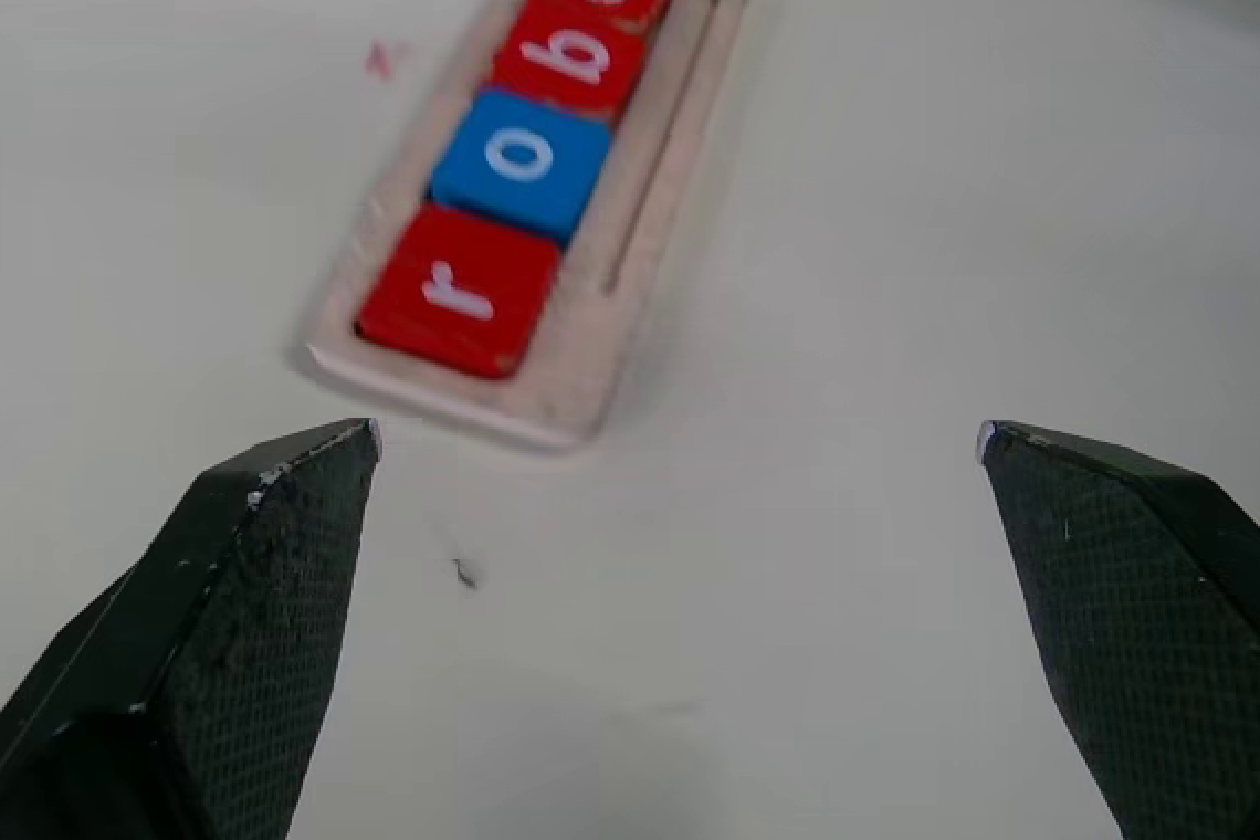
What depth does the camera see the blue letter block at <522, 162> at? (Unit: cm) 18.2
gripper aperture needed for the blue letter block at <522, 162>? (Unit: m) 0.031
